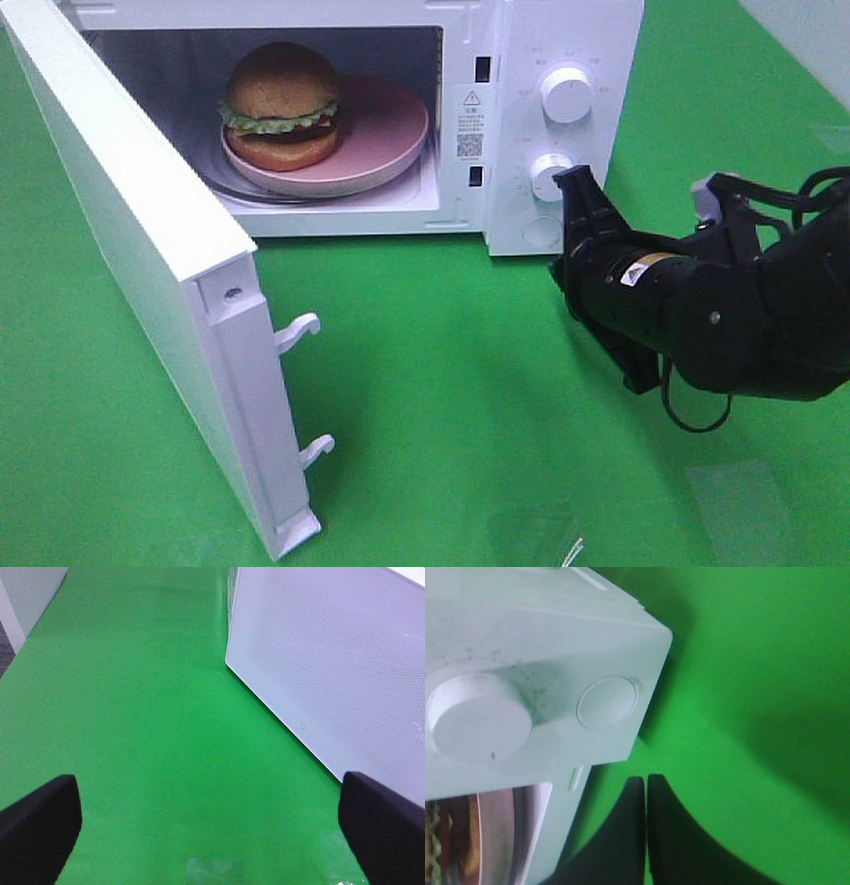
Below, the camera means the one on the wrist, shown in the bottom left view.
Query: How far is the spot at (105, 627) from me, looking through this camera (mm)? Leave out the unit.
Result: 459
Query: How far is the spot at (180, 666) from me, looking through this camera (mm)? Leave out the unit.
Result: 432
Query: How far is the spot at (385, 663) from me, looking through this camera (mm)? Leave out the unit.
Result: 265
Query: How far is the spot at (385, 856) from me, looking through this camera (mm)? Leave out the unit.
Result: 99
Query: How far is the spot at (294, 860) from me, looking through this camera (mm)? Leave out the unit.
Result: 309
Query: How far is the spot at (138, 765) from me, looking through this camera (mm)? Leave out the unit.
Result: 347
